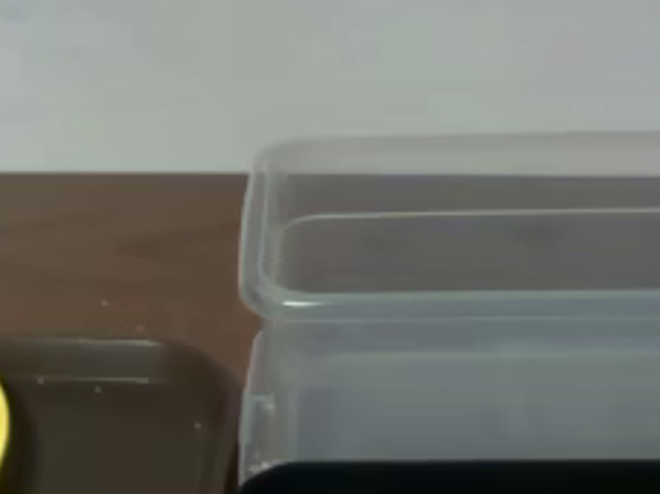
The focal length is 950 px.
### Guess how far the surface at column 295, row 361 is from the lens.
295 millimeters

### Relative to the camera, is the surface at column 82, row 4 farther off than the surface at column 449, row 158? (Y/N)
Y

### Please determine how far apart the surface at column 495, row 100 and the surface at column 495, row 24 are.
47 millimeters

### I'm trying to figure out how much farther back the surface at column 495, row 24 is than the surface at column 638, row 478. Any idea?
271 millimeters

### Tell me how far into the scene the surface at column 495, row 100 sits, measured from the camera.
600 millimeters

